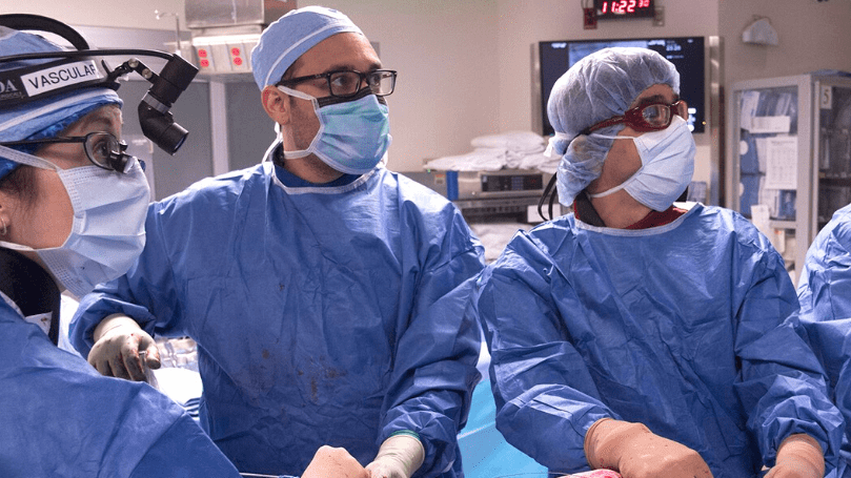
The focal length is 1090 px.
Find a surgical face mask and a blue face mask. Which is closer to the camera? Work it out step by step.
Surgical face mask: at (90, 217), depth ~ 107.8 cm
Blue face mask: at (347, 133), depth ~ 149.3 cm
Compare the depths: 107.8 < 149.3
Closer to the camera: surgical face mask
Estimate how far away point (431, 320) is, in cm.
141.7
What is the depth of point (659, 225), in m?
1.414
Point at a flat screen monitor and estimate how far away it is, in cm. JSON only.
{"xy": [662, 45], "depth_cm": 406.0}
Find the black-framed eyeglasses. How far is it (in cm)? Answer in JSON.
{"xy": [89, 143], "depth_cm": 106.4}
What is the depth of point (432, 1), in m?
4.445
